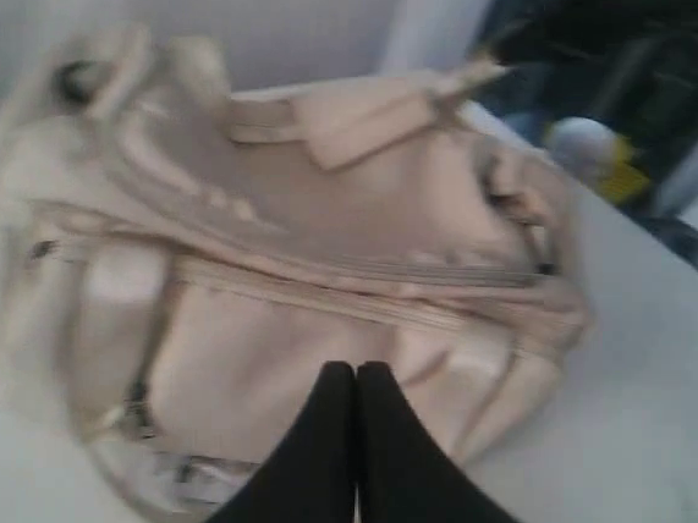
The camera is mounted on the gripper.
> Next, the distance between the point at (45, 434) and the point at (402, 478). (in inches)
Straight line: 16.7 in.
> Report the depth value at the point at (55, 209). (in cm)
Roughly 34.4 cm.
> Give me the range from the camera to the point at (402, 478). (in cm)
Roughly 7.7 cm from the viewpoint.
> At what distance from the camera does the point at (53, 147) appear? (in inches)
About 14.0 in.
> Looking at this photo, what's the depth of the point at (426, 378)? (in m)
Roughly 0.398 m from the viewpoint.
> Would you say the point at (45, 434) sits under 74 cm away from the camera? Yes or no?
yes
